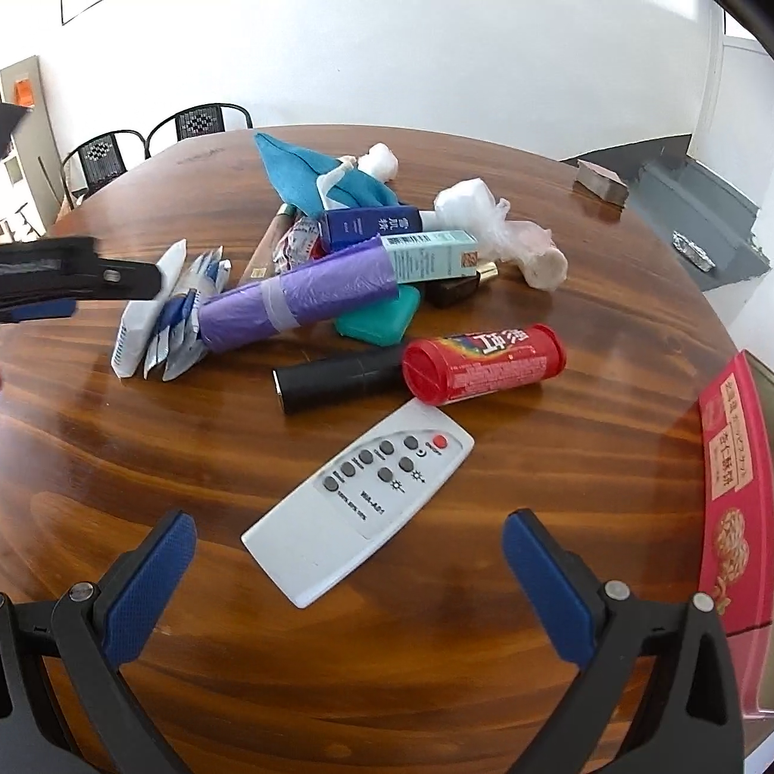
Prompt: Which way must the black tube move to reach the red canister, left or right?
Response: right

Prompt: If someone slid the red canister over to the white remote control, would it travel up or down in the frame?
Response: down

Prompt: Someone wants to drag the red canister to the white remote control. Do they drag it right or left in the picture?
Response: left

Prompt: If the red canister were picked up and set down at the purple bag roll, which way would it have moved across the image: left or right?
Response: left

